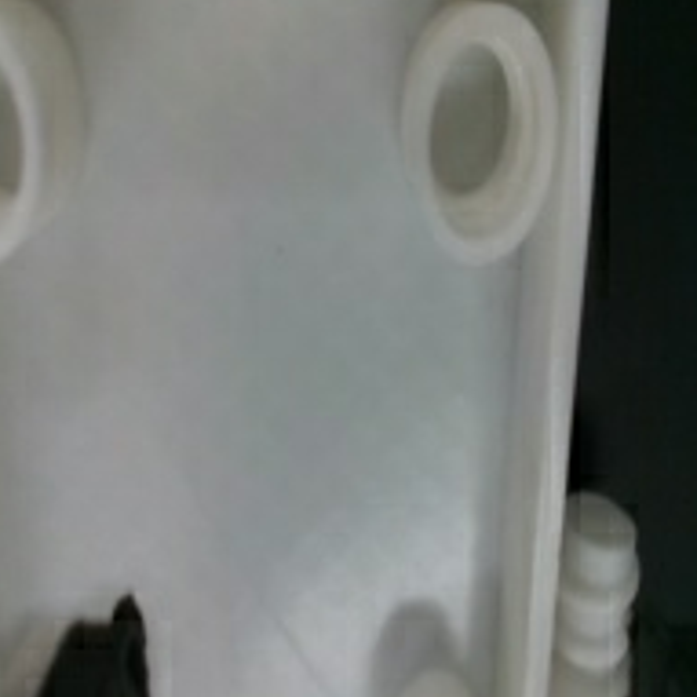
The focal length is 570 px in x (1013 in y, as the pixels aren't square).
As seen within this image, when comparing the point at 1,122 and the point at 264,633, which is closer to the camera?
the point at 1,122

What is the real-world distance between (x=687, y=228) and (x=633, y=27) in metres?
0.04

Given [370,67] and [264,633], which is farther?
[264,633]

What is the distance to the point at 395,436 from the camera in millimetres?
171

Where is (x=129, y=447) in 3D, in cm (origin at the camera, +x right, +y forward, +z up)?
(-6.3, 16.7, -1.6)

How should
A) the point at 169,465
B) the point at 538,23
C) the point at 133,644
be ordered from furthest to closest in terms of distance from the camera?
the point at 169,465 > the point at 538,23 > the point at 133,644

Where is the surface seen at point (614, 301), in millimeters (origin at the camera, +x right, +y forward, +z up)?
(78, 169, 8)

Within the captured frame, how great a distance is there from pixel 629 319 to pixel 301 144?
101mm

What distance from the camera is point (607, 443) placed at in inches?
6.99

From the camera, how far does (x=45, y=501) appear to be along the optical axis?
168 mm

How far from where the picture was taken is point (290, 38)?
0.491 feet

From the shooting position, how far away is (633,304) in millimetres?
170

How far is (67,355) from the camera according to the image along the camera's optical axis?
0.16 metres

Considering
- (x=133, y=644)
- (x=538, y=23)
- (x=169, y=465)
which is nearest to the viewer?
(x=133, y=644)

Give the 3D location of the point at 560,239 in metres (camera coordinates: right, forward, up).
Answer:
(0.051, 0.138, 0.015)

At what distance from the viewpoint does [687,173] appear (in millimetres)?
164

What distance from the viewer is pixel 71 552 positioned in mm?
172

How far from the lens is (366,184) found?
158 mm

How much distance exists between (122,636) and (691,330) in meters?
0.17

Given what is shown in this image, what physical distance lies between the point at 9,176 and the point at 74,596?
71 millimetres

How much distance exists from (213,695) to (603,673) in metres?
0.12

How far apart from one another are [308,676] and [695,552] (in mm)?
127
